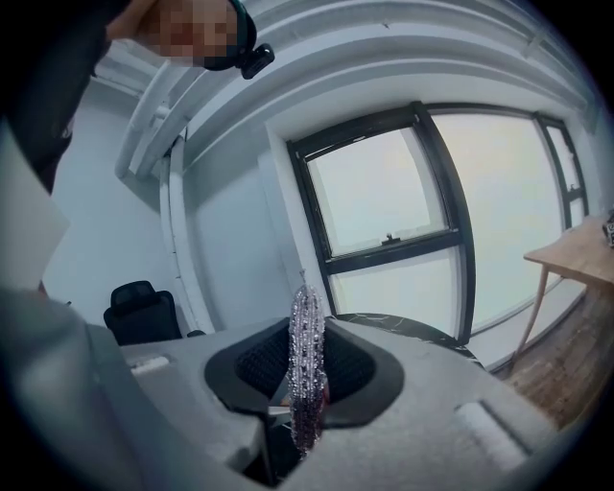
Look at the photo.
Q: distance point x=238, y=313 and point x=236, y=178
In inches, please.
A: 32.4
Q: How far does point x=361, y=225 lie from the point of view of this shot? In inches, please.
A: 34.7
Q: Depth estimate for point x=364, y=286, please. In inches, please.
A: 35.5
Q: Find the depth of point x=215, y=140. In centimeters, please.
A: 76.3
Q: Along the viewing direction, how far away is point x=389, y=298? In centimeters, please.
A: 85.9
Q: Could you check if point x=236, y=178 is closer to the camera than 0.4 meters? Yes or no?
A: no
